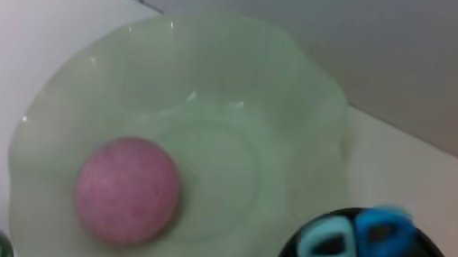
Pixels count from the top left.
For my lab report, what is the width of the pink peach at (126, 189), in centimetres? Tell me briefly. Width-wise, the pink peach at (126, 189) comes in at 6.4 cm.
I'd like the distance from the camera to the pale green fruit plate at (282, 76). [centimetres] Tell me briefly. The distance from the camera to the pale green fruit plate at (282, 76) is 37.9 cm.
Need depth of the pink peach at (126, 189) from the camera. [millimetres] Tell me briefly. From the viewpoint of this photo, the pink peach at (126, 189) is 325 mm away.
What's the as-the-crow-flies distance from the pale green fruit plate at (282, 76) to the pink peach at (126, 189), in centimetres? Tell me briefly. Straight-line distance, the pale green fruit plate at (282, 76) to the pink peach at (126, 189): 12.9 cm.
